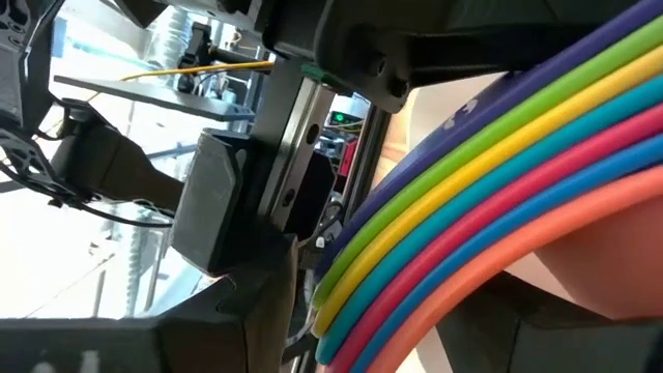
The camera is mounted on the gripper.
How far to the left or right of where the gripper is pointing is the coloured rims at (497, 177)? 2.5cm to the right
